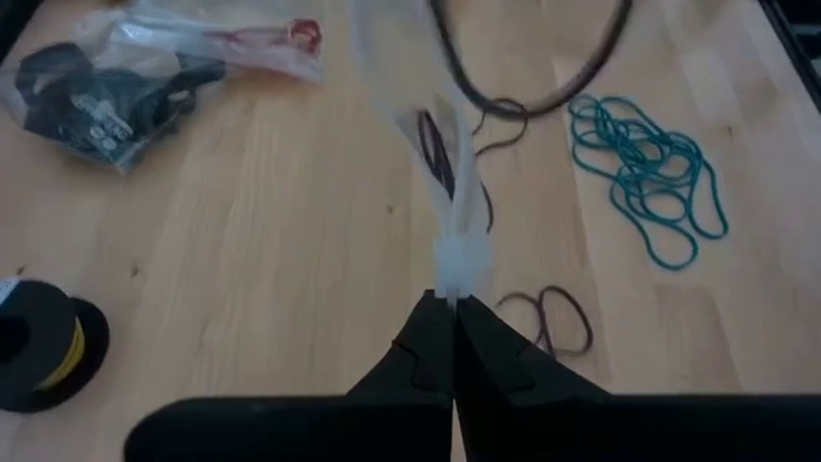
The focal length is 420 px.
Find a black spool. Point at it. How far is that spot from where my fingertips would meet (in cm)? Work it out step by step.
Where the fingertips would meet: pixel (451, 307), depth ≈ 11.0 cm
Black spool: pixel (53, 325), depth ≈ 22.0 cm
Ahead = object depth − fingertip depth = 22.0 − 11.0 = 11.0 cm
Right of the fingertips ≈ -20.3 cm
Down from the fingertips ≈ 3.0 cm
Distance = √(ahead² + right² + down²) = √(11.0² + (-20.3)² + 3.0²) = 23.3 cm
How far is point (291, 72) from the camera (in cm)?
34.2
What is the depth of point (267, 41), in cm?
35.2
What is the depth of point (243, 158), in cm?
31.4
